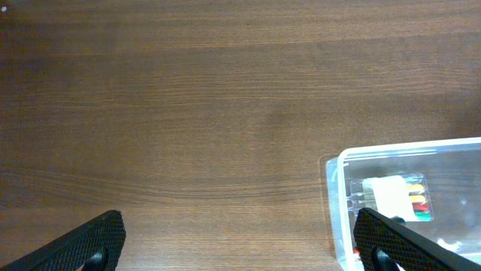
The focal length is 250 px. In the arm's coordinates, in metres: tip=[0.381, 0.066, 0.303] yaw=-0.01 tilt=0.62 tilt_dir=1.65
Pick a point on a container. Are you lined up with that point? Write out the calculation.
Container: at (430, 168)
Spot straight below the gripper: (253, 188)
Offset right in the picture ≈ 0.286 m
Offset up in the picture ≈ 0.032 m
Picture right, in the arm's axes = (cos(yaw), sin(yaw)) = (cos(-0.01), sin(-0.01)) = (1.000, -0.010)
Picture up, in the arm's axes = (-sin(yaw), cos(yaw)) = (0.010, 1.000)
Move = offset right × picture right + offset up × picture up = 0.286 × (1.000, -0.010) + 0.032 × (0.010, 1.000) = (0.286, 0.029) m
Goal = tip + move = (0.381, 0.066) + (0.286, 0.029) = (0.667, 0.095) m
Length of the move = √(0.286² + 0.029²) = 0.287 m
Lined up (within 0.02 m)? 0.287 ≥ 0.02, so no
